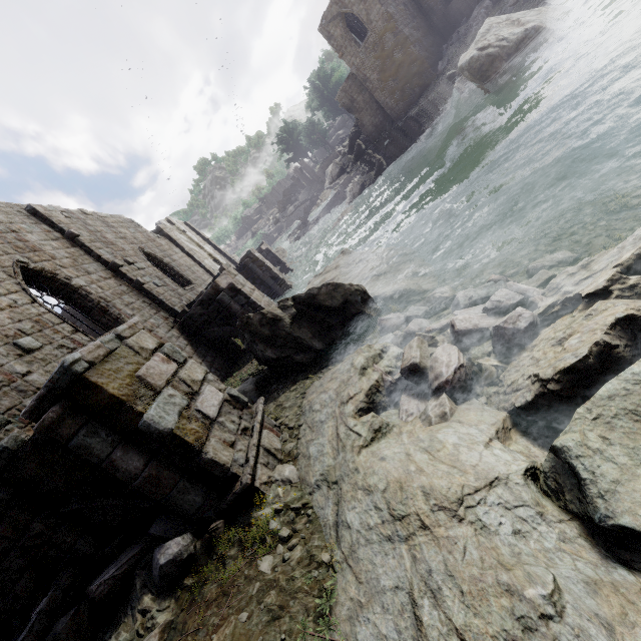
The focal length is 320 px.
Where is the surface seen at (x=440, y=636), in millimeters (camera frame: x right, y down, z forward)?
(902, 2382, 2416)

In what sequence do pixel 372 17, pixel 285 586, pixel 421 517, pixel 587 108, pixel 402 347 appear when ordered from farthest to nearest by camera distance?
pixel 372 17 > pixel 587 108 > pixel 402 347 > pixel 285 586 > pixel 421 517

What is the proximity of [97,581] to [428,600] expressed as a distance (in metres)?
4.42

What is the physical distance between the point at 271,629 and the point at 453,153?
64.9 feet

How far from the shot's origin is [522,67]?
594 inches

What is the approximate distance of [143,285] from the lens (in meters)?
13.1

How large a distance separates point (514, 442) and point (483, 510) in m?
1.15

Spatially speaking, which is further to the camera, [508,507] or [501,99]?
[501,99]

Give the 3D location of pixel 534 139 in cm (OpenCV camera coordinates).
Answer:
(801, -677, 1200)

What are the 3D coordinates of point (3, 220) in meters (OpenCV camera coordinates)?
(-10.08, -3.17, 10.19)

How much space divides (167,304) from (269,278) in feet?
32.8

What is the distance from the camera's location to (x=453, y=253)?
9484 millimetres

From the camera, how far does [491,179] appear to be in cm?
1218

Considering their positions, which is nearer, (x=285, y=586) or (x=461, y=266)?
(x=285, y=586)

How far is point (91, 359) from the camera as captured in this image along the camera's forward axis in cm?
459

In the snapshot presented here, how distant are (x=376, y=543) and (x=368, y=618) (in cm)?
62

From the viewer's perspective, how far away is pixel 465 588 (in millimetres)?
2512

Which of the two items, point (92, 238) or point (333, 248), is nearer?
point (92, 238)

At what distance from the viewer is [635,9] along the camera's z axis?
11.8 m

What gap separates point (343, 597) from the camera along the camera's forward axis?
3.35m

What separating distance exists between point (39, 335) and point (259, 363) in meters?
5.66

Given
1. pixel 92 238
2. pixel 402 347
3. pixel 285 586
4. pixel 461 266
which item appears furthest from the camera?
pixel 92 238

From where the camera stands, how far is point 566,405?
3.53 metres
